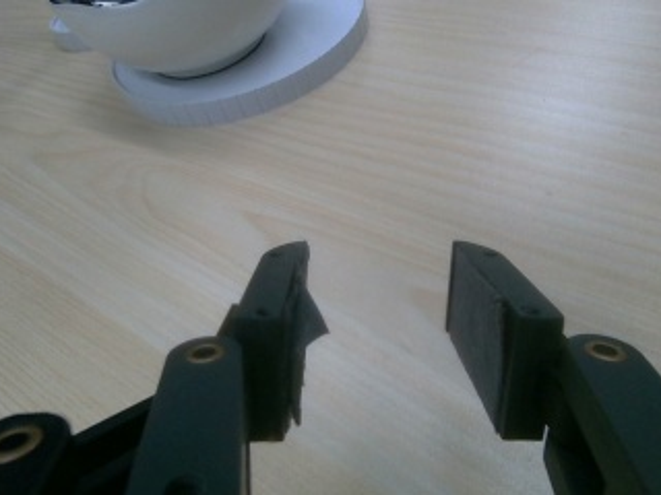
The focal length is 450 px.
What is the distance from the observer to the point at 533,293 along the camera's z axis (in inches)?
3.03

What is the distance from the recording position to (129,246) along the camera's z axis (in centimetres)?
20.4

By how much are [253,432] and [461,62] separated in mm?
218

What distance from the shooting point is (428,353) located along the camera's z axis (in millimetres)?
146

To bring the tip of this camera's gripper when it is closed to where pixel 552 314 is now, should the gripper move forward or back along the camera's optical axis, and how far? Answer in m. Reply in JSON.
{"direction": "back", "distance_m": 0.042}

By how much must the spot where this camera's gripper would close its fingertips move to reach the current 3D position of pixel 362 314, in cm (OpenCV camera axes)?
(0.1, 1.7, 4.7)

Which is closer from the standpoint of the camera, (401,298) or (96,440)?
(96,440)

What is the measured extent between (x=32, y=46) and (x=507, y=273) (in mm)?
423

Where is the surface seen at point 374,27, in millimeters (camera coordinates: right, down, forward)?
(27, -133, 270)

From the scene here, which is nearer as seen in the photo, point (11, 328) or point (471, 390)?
point (471, 390)

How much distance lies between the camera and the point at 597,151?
18.0 cm

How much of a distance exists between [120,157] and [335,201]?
0.429 feet

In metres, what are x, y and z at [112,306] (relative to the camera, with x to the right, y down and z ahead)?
(-0.089, 0.024, 0.185)

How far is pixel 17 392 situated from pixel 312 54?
0.672 feet

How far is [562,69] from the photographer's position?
214 mm

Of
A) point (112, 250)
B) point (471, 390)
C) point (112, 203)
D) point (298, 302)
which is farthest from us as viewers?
point (112, 203)

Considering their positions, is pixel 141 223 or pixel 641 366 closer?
pixel 641 366

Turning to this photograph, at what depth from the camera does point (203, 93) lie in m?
0.241

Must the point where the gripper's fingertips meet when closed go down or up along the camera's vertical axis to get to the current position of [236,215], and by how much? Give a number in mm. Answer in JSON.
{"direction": "up", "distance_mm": 21}

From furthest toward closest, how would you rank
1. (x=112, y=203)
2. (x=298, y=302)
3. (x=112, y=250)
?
1. (x=112, y=203)
2. (x=112, y=250)
3. (x=298, y=302)

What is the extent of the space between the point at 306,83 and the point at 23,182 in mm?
167

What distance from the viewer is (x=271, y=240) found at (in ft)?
0.619

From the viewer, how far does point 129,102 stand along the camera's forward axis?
266 mm

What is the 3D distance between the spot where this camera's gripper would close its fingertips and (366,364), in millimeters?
48

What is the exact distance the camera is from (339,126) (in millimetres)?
222

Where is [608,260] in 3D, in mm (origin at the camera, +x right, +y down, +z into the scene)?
(95, 5, 151)

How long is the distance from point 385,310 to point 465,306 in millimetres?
67
